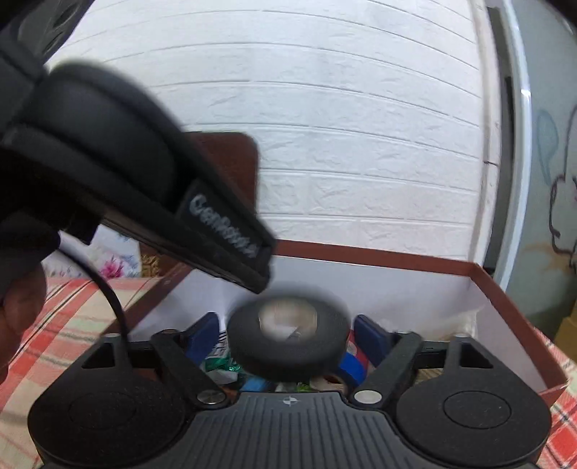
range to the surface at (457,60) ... 390 mm.
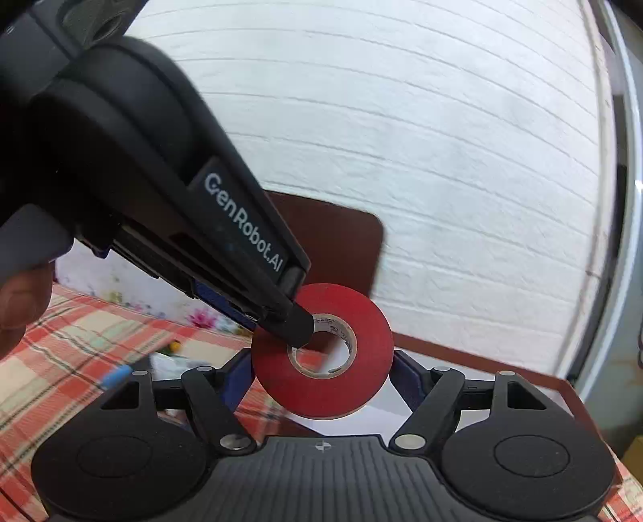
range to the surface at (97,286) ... 488 mm.
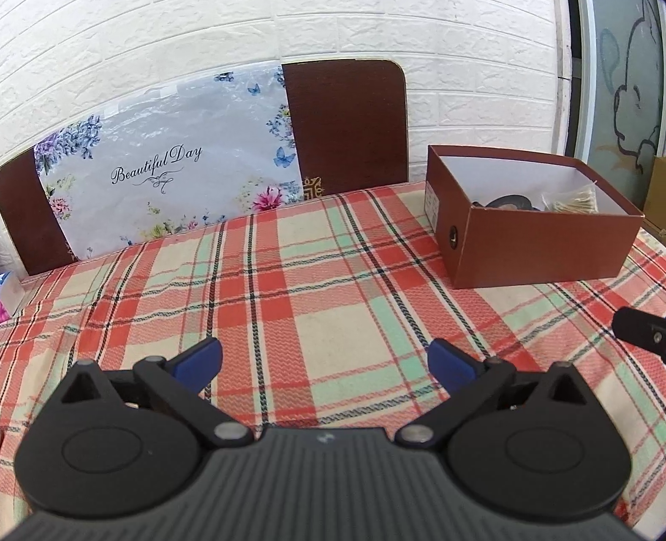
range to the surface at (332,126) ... 495 mm.
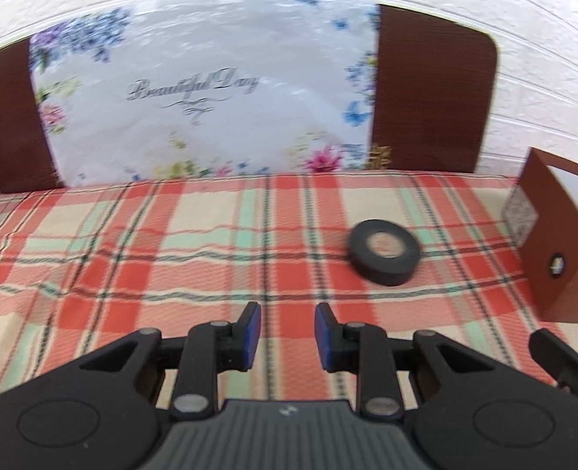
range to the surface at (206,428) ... 52 mm.
